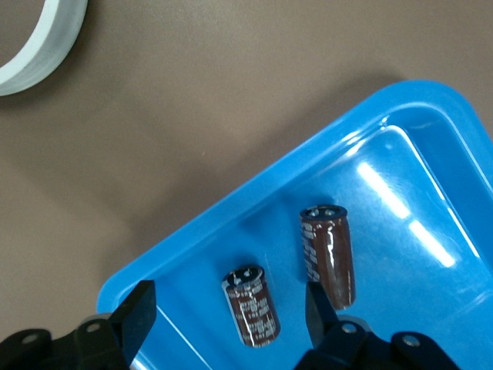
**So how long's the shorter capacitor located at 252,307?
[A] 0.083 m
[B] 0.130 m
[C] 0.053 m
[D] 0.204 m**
[C] 0.053 m

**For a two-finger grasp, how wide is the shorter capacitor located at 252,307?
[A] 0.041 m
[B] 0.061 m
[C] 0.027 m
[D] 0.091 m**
[C] 0.027 m

